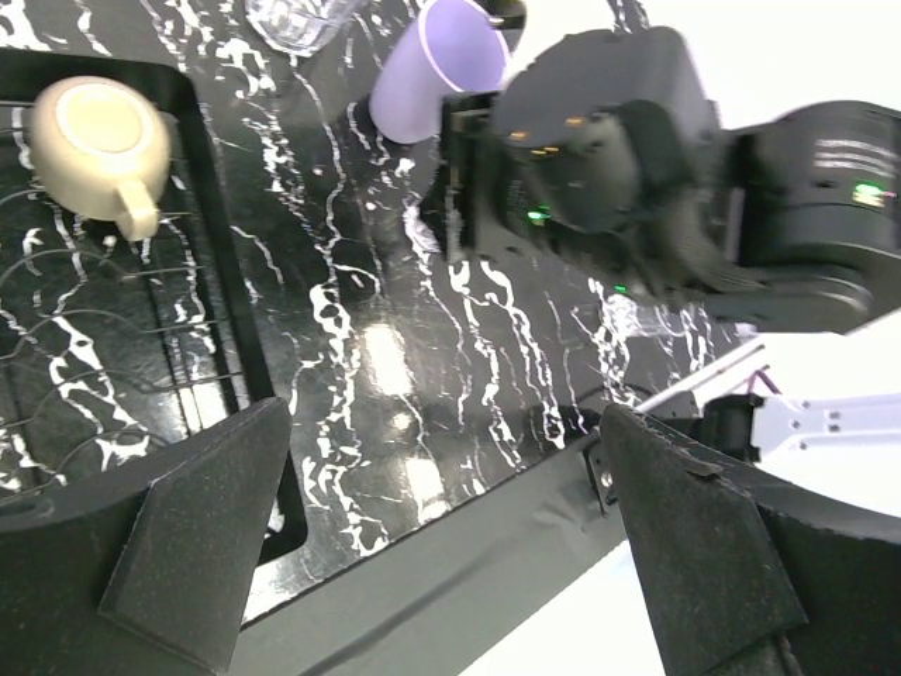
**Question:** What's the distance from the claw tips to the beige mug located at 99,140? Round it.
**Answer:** 0.25 m

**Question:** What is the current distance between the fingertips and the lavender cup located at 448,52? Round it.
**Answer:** 0.38 m

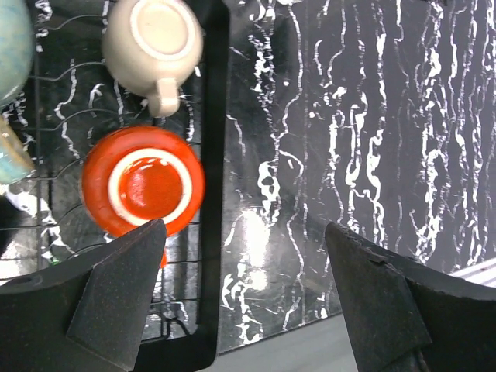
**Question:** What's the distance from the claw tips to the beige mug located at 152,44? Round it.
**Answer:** 0.13 m

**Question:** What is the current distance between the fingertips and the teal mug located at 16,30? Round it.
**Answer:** 0.15 m

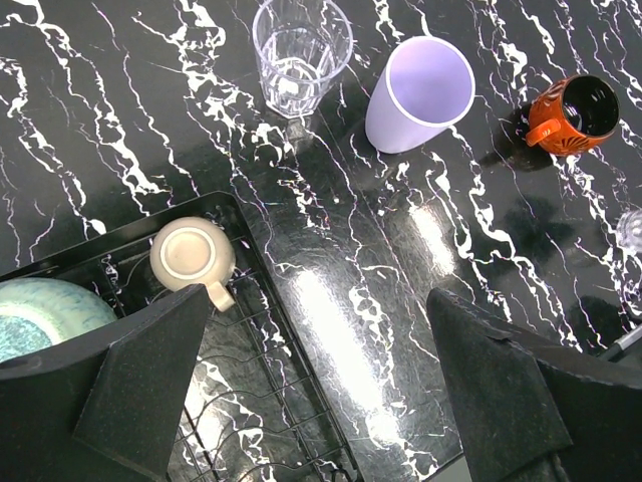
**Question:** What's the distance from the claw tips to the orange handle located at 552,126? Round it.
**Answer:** 0.37 m

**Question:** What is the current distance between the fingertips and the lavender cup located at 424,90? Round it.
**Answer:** 0.29 m

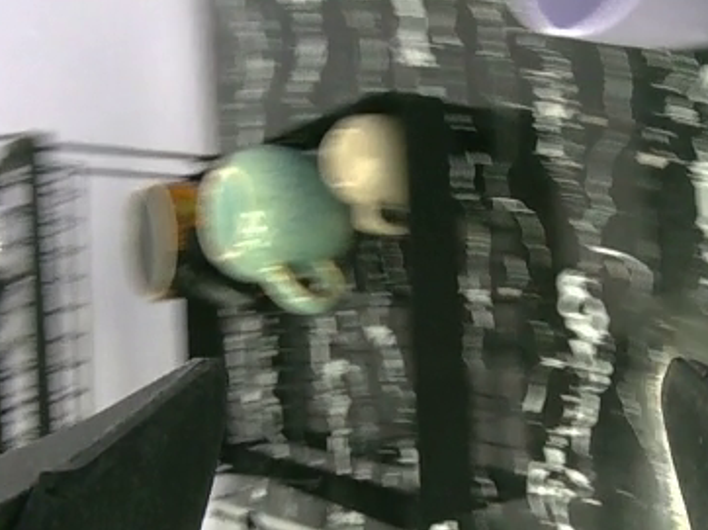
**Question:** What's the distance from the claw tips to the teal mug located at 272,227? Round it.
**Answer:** 0.44 m

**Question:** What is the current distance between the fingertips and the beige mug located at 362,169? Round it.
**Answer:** 0.37 m

